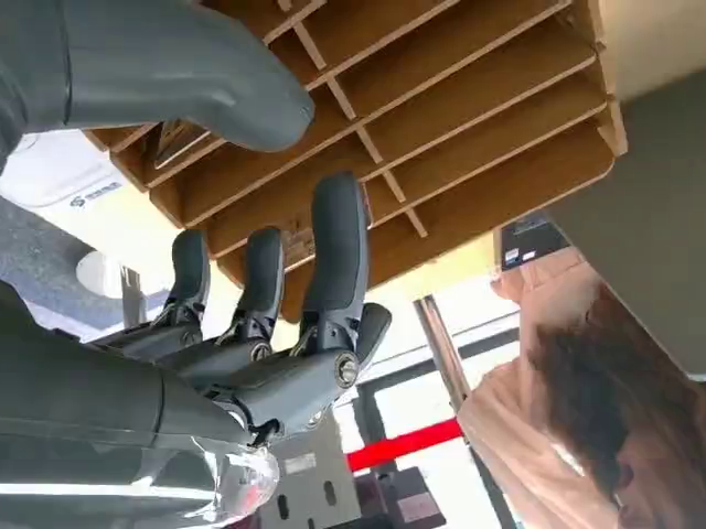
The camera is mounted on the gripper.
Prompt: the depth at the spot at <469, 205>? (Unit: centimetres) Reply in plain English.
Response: Roughly 26.6 centimeters.

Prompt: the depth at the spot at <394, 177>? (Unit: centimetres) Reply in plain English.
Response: Roughly 24.0 centimeters.

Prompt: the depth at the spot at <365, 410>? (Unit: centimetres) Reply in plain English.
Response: Roughly 340.6 centimeters.

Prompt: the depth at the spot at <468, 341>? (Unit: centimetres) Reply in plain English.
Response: Roughly 322.7 centimeters.

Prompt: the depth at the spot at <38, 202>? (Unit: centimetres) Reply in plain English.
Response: Roughly 28.5 centimeters.

